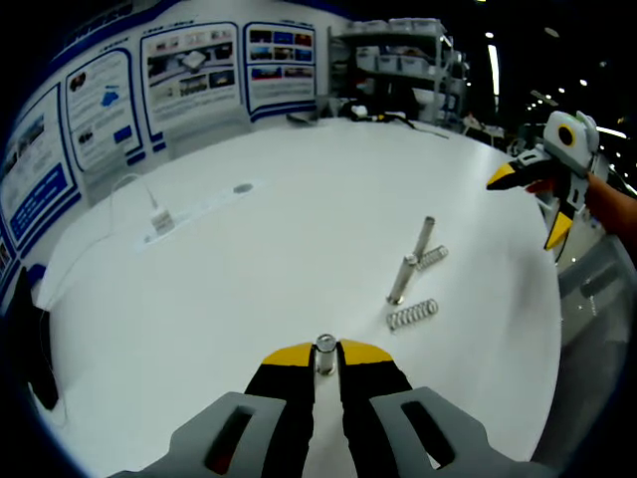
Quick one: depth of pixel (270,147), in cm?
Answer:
61.7 cm
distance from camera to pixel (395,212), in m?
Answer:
0.315 m
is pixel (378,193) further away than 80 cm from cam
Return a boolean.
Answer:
false
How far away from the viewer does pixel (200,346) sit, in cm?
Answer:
15.7 cm
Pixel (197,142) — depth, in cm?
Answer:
73.6 cm
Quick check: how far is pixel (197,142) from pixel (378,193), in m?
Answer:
0.827 m
